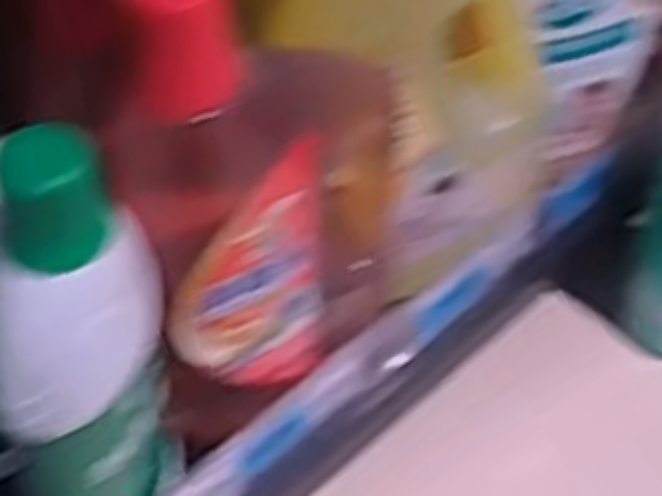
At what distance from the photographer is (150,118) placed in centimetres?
50.8

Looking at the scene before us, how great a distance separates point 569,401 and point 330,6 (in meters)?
0.331

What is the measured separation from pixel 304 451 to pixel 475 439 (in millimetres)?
221

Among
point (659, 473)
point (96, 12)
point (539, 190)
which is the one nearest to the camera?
point (96, 12)

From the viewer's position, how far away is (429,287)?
70.4 centimetres

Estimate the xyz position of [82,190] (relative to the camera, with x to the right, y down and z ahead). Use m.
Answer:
(-0.093, -0.022, 0.461)

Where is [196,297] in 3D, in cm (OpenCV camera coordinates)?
(-6.1, 2.2, 56.3)

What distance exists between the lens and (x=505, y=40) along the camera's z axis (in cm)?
66.7

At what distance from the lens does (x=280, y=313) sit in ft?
1.965

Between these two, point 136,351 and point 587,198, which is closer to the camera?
point 136,351

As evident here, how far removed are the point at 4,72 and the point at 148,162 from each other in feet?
0.231

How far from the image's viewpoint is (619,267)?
806 mm

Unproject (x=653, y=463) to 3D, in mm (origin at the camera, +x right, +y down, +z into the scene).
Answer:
(206, 137, 821)

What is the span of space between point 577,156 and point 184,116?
343 mm

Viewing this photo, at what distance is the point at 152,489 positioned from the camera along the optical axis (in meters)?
0.625

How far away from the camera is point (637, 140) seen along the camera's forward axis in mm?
773

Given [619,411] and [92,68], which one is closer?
[92,68]

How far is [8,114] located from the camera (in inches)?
20.12

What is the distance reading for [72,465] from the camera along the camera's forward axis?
53.8 centimetres

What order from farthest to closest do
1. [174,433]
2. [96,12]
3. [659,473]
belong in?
[659,473] → [174,433] → [96,12]

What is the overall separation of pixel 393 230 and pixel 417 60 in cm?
9.2

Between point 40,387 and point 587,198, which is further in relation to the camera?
point 587,198
